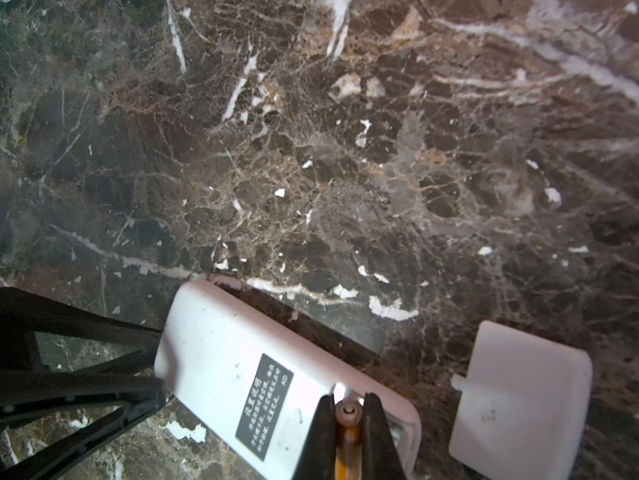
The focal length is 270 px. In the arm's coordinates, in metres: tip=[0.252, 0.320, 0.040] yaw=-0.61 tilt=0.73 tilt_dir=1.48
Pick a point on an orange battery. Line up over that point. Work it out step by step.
Orange battery: pixel (347, 412)
Spot straight below the gripper: (367, 387)
Gap right in the picture ~ 0.005 m (measured parallel to the ground, though from here the point appears left of the landing spot)
Gap up in the picture ~ 0.003 m
Picture right, in the arm's axes = (cos(yaw), sin(yaw)) = (cos(-0.61), sin(-0.61)) = (0.820, -0.573)
Picture up, in the arm's axes = (-sin(yaw), cos(yaw)) = (0.573, 0.820)
Move = gap right * picture right + gap up * picture up = 0.005 * (0.820, -0.573) + 0.003 * (0.573, 0.820) = (0.006, 0.000) m
Target = tip + move = (0.252, 0.320) + (0.006, 0.000) = (0.258, 0.320) m
Distance to move = sqrt(0.006**2 + 0.000**2) = 0.006 m
Already lined up (within 0.02 m)? 0.006 < 0.02, so yes
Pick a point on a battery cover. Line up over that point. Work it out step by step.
Battery cover: pixel (519, 402)
Spot straight below the gripper: (367, 387)
Gap right in the picture ~ 0.056 m
Gap up in the picture ~ 0.002 m
Picture right, in the arm's axes = (cos(yaw), sin(yaw)) = (cos(-0.61), sin(-0.61)) = (0.820, -0.573)
Picture up, in the arm's axes = (-sin(yaw), cos(yaw)) = (0.573, 0.820)
Move = gap right * picture right + gap up * picture up = 0.056 * (0.820, -0.573) + 0.002 * (0.573, 0.820) = (0.047, -0.030) m
Target = tip + move = (0.252, 0.320) + (0.047, -0.030) = (0.299, 0.290) m
Distance to move = sqrt(0.047**2 + (-0.030)**2) = 0.056 m
Already lined up (within 0.02 m)? 0.056 >= 0.02, so no
